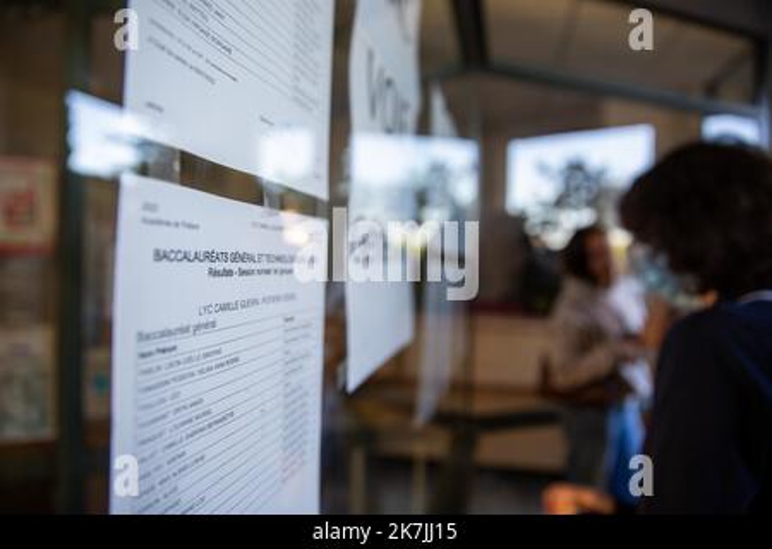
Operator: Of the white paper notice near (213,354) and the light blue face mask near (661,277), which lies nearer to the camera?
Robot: the white paper notice
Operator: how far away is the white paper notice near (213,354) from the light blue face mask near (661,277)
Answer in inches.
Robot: ~38.8 in
